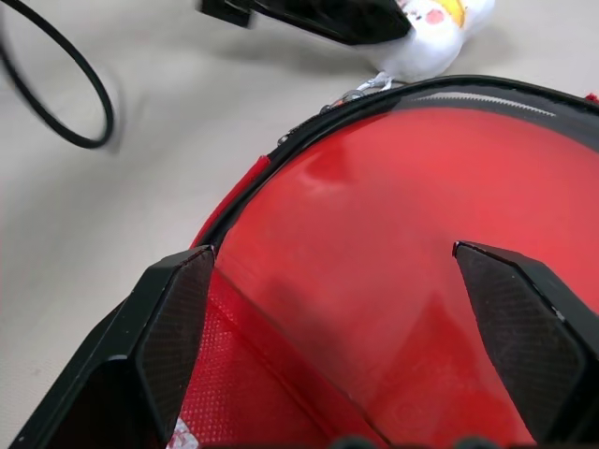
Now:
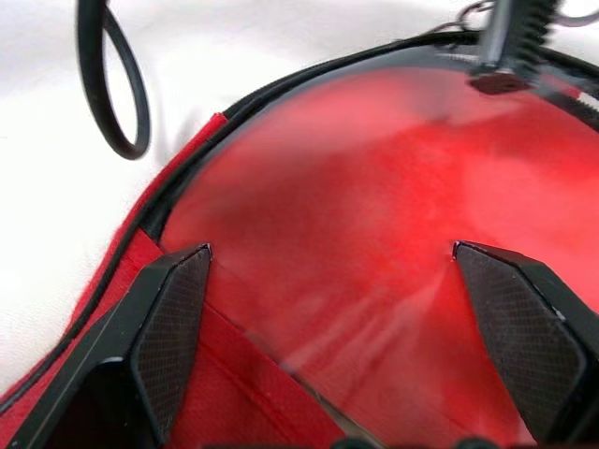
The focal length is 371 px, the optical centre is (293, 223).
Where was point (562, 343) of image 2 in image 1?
on the gripper
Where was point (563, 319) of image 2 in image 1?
on the gripper
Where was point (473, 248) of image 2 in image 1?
on the gripper
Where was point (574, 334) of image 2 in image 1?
on the gripper
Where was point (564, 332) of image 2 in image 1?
on the gripper
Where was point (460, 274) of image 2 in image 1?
on the gripper
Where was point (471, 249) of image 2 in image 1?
on the gripper
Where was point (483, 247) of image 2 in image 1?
on the gripper
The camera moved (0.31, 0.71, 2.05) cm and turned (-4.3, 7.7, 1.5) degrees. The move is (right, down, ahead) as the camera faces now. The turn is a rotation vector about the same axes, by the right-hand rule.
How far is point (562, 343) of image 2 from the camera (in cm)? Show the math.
Same point in image 1: it moves with the camera, so can't triangulate
Estimated depth ≈ 6.2 cm
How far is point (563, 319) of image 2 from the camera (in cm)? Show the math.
Same point in image 1: it moves with the camera, so can't triangulate
Estimated depth ≈ 6.3 cm
